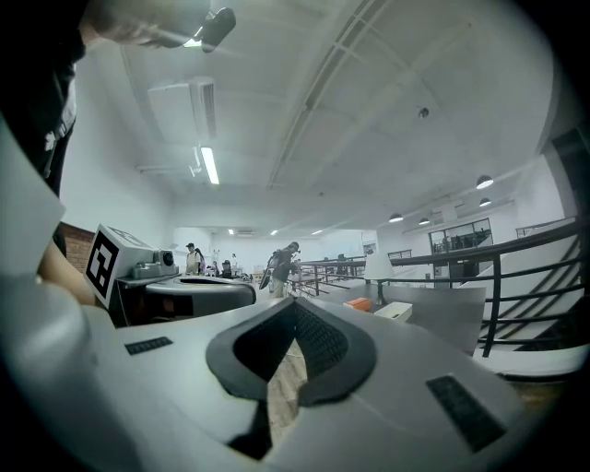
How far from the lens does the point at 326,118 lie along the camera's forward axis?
2174 millimetres

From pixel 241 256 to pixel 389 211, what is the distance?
6.701m

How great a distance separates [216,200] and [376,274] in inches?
169.74

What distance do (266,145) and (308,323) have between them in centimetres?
315.6

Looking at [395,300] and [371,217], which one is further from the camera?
[371,217]

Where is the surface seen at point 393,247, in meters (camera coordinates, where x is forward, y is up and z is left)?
(5.744, -0.744, -4.493)

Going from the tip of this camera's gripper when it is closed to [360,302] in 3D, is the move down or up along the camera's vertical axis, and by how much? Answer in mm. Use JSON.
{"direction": "down", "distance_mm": 388}

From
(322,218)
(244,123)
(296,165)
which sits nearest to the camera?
(244,123)

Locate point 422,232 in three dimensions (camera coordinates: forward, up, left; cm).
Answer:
(557.7, -5.8, -627.9)

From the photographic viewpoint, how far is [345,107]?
1.921m

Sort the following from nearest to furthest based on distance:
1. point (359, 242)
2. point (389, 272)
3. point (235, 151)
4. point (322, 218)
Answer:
point (389, 272) → point (235, 151) → point (322, 218) → point (359, 242)

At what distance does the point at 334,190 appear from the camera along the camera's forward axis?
15.411 feet

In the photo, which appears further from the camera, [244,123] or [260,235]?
[260,235]

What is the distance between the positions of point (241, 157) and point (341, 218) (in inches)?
151.03

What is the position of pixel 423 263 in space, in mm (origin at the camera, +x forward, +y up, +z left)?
(1031, -298, -1193)

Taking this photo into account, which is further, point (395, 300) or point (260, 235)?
point (260, 235)

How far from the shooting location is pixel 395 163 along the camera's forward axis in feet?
10.782

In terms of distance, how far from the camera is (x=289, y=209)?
4.519 meters

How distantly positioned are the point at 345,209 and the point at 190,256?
5.290 m

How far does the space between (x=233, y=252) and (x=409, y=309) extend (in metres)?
6.170

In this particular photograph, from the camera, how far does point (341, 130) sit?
2.443 meters

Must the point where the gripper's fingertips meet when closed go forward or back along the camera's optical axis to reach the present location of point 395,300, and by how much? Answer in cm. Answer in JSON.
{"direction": "forward", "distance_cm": 70.9}

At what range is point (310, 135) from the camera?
257.0 centimetres

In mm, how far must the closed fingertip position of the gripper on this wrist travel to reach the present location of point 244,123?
2865

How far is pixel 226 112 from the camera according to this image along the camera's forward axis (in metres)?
1.710

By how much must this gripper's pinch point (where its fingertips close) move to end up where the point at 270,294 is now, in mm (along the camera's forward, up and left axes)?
(4210, -2022, 864)

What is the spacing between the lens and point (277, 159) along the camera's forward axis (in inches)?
116.19
